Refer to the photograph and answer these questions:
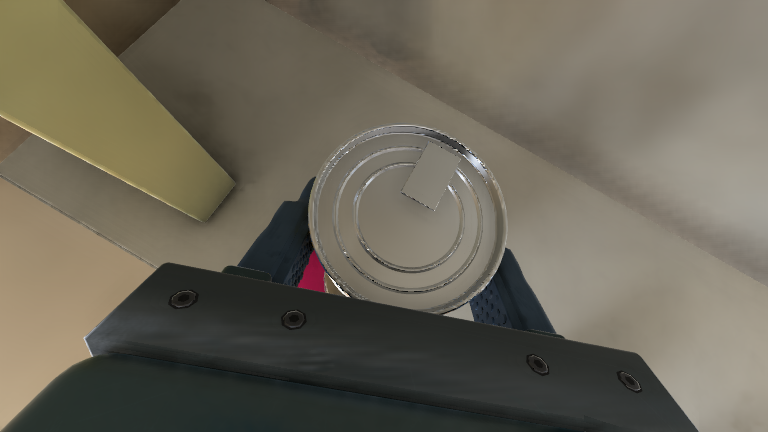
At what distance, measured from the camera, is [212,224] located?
291 mm

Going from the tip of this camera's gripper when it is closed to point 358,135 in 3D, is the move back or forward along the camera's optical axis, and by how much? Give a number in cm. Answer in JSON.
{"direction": "back", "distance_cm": 4.6}

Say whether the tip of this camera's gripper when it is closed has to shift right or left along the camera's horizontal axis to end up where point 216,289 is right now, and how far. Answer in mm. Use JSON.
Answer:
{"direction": "left", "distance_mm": 39}

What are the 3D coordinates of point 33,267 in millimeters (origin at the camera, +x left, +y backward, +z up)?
(468, -396, -69)

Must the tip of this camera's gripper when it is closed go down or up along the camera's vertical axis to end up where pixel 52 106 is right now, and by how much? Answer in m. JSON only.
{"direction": "up", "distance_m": 0.045}

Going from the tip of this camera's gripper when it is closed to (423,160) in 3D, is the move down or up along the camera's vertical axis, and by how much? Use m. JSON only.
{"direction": "up", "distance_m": 0.018}

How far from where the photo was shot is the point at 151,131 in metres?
0.18

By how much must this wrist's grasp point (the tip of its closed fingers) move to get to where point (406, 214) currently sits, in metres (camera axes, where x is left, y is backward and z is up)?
(-0.002, 0.047, -0.002)

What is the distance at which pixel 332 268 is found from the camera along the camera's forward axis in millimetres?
97

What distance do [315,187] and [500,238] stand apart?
0.07m

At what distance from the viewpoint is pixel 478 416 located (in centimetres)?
5.0

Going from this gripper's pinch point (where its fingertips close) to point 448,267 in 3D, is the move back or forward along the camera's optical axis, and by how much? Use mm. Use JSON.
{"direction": "back", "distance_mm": 50}

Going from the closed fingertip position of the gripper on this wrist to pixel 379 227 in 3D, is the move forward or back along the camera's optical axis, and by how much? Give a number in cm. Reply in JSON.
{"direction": "back", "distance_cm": 5.0}

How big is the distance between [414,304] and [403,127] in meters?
0.06

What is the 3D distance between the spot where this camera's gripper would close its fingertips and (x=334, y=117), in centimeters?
22.5

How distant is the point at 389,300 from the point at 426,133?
2.47 inches

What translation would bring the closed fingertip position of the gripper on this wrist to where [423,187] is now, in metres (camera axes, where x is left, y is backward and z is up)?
(-0.008, 0.046, 0.008)

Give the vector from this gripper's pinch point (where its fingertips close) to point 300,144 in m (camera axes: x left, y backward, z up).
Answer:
(0.097, -0.172, 0.076)

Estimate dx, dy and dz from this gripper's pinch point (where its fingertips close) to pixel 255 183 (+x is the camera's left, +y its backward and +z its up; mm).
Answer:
(139, -155, 31)

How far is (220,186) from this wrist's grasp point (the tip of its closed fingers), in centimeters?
20.6
